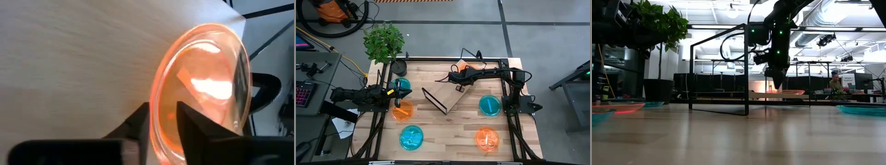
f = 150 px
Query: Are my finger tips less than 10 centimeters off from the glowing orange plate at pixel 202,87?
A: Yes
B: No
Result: A
